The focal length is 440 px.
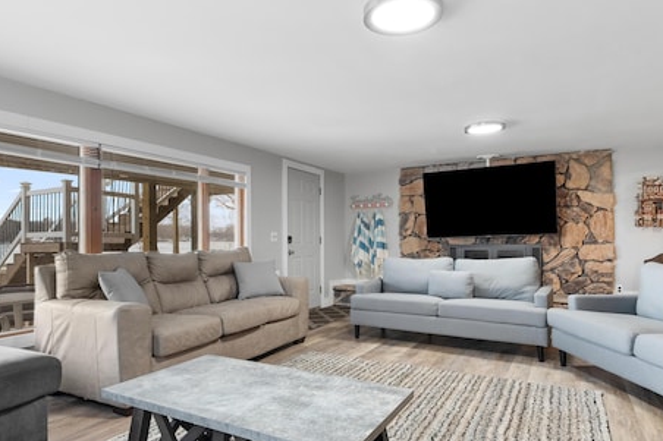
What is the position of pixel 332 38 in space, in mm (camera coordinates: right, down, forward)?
(1, -998, 2451)

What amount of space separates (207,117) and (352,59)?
1.79 metres

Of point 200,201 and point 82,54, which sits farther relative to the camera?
point 200,201

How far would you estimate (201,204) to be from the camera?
472cm

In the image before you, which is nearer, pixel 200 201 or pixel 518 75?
pixel 518 75

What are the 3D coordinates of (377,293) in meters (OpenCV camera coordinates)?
(0.49, 0.79, 4.66)

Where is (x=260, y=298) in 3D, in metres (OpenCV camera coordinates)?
(-0.67, 0.74, 4.06)

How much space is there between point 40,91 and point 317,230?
4.06 m

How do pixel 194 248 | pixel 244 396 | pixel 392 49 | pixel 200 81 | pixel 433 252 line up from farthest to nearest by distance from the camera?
pixel 433 252, pixel 194 248, pixel 200 81, pixel 392 49, pixel 244 396

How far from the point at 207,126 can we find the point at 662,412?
4161 mm

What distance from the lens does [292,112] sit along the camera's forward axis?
12.6 feet

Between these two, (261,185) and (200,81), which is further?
(261,185)

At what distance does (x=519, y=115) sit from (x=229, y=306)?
3051mm

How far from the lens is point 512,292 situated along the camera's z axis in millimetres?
4210

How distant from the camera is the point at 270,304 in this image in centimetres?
383

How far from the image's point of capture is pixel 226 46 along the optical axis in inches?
99.8

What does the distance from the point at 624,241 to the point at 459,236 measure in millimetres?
1992

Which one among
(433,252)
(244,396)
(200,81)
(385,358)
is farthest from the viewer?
(433,252)

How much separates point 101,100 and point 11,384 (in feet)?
7.79

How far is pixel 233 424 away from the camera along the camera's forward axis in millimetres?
1390

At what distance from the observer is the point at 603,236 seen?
18.5 feet

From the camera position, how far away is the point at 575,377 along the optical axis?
3.24 metres

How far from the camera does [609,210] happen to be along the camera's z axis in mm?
5640
